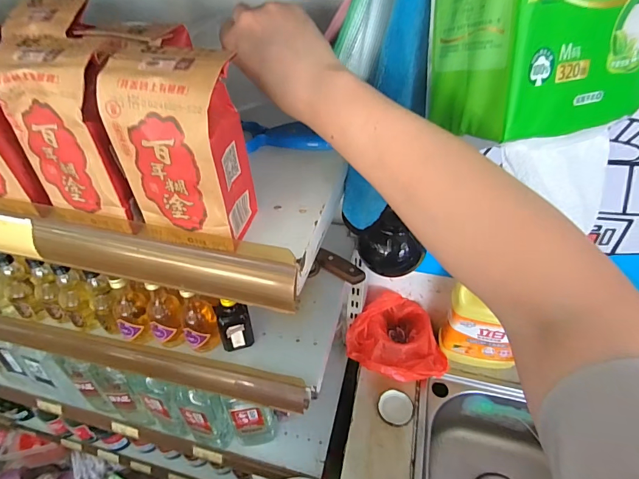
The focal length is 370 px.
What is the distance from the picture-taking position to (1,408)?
1.067 metres

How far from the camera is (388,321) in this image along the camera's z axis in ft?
2.637

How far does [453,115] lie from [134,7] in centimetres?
42.4

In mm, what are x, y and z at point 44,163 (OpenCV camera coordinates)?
(-185, -52, 253)

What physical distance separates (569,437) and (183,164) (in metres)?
0.247

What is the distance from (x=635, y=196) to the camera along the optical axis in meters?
0.508

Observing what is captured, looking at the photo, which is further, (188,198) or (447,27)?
(447,27)

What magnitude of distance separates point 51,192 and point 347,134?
0.716ft

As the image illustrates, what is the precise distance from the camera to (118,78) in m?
0.204

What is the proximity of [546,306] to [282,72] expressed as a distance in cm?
23.7

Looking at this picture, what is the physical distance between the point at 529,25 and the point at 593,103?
0.310 ft

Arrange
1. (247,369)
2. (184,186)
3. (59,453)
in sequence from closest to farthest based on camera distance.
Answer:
(184,186)
(247,369)
(59,453)

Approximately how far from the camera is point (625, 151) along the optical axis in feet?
1.558

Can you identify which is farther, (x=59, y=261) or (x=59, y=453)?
(x=59, y=453)

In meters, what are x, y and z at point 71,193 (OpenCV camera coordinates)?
(-0.174, -0.032, 0.263)

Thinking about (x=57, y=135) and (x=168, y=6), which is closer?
(x=57, y=135)

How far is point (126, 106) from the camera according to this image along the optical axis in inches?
8.14

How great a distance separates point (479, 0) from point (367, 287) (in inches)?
23.50

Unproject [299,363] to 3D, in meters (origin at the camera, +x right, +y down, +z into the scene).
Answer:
(-0.024, 0.145, 0.437)

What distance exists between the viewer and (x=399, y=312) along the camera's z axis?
78.6 centimetres

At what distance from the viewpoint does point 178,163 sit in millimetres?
218

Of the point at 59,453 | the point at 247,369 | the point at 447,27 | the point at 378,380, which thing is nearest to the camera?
the point at 447,27

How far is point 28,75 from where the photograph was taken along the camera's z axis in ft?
0.702
